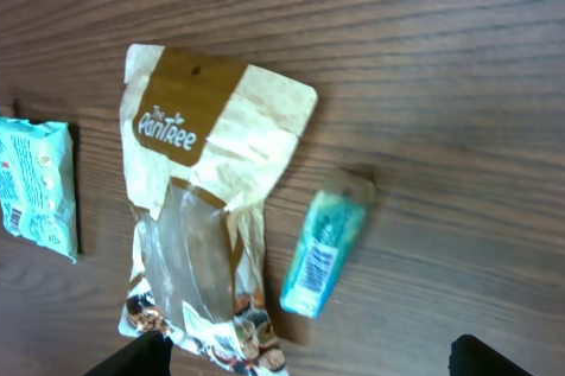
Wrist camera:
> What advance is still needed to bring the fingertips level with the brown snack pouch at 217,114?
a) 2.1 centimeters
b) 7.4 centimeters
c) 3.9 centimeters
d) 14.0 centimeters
d
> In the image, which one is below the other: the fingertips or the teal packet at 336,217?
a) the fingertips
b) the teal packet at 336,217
a
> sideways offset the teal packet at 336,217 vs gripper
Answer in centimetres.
0.7 centimeters to the right
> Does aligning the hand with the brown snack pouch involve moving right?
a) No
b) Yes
a
